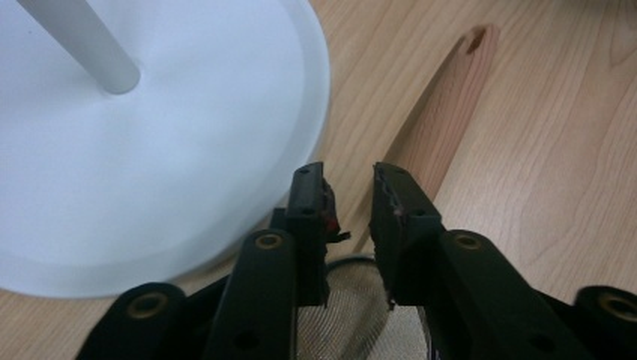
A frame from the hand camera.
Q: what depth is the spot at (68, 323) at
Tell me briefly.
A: 0.138 meters, roughly.
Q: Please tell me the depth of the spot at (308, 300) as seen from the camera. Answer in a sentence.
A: The spot at (308, 300) sits about 0.082 meters away.
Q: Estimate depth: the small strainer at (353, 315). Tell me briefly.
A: Depth: 0.140 meters.
